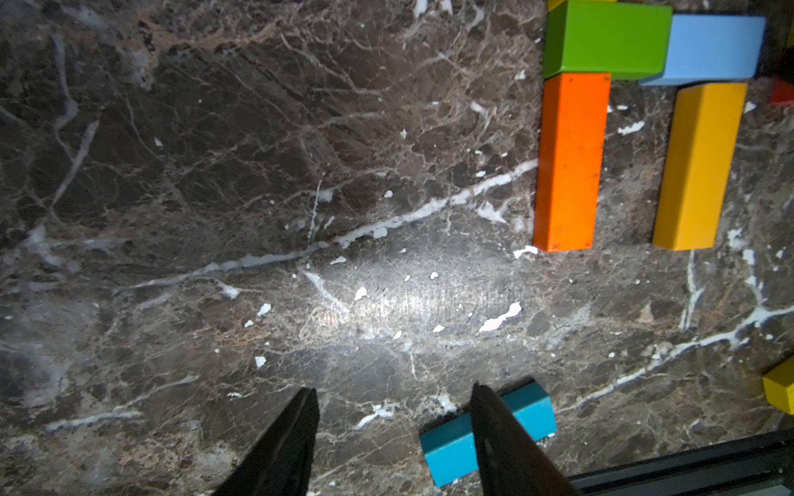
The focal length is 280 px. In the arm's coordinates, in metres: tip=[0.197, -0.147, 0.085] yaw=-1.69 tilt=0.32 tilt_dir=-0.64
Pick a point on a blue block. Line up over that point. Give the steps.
Blue block: pixel (448, 443)
Spot straight below the gripper: (370, 307)
Error right in the image ≈ 0.048 m
Error up in the image ≈ -0.086 m
Image right, in the arm's axes = (cos(yaw), sin(yaw)) = (cos(-1.69), sin(-1.69)) = (-0.119, -0.993)
Image up, in the arm's axes = (-sin(yaw), cos(yaw)) = (0.993, -0.119)
Move = error right × image right + error up × image up = 0.048 × (-0.119, -0.993) + (-0.086) × (0.993, -0.119) = (-0.091, -0.037) m
Goal = tip + move = (0.197, -0.147) + (-0.091, -0.037) = (0.106, -0.184) m
Distance to move = √((-0.091)² + (-0.037)²) = 0.098 m
Lined up already (within 0.02 m)? 0.098 ≥ 0.02, so no
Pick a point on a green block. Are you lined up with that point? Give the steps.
Green block: pixel (602, 36)
Spot straight below the gripper: (370, 307)
Error right in the image ≈ 0.117 m
Error up in the image ≈ 0.135 m
Image right, in the arm's axes = (cos(yaw), sin(yaw)) = (cos(-1.69), sin(-1.69)) = (-0.119, -0.993)
Image up, in the arm's axes = (-sin(yaw), cos(yaw)) = (0.993, -0.119)
Move = error right × image right + error up × image up = 0.117 × (-0.119, -0.993) + 0.135 × (0.993, -0.119) = (0.120, -0.132) m
Goal = tip + move = (0.197, -0.147) + (0.120, -0.132) = (0.317, -0.279) m
Distance to move = √(0.120² + (-0.132)²) = 0.178 m
Lined up (within 0.02 m)? 0.178 ≥ 0.02, so no
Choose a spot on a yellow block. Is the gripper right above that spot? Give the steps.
Yellow block: pixel (709, 106)
Spot straight below the gripper: (370, 307)
Error right in the image ≈ 0.191 m
Error up in the image ≈ 0.107 m
Image right, in the arm's axes = (cos(yaw), sin(yaw)) = (cos(-1.69), sin(-1.69)) = (-0.119, -0.993)
Image up, in the arm's axes = (-sin(yaw), cos(yaw)) = (0.993, -0.119)
Move = error right × image right + error up × image up = 0.191 × (-0.119, -0.993) + 0.107 × (0.993, -0.119) = (0.084, -0.202) m
Goal = tip + move = (0.197, -0.147) + (0.084, -0.202) = (0.281, -0.349) m
Distance to move = √(0.084² + (-0.202)²) = 0.219 m
Lined up (within 0.02 m)? 0.219 ≥ 0.02, so no
